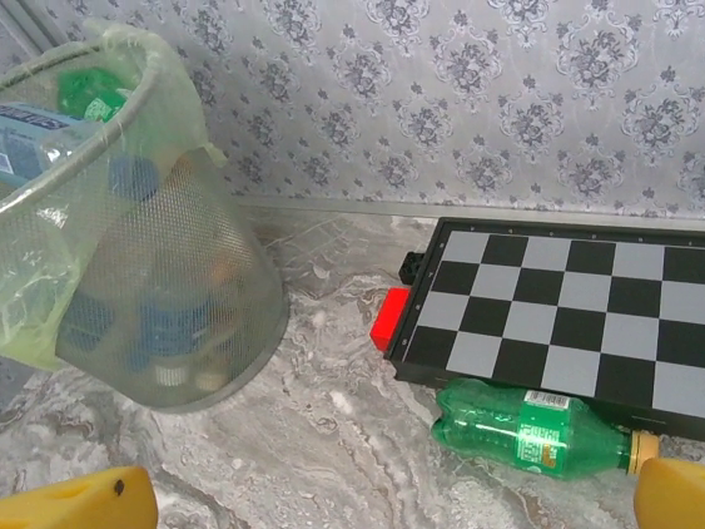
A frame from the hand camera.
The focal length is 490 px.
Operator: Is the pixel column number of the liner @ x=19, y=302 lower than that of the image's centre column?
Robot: yes
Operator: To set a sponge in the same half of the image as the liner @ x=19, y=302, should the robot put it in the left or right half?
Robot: left
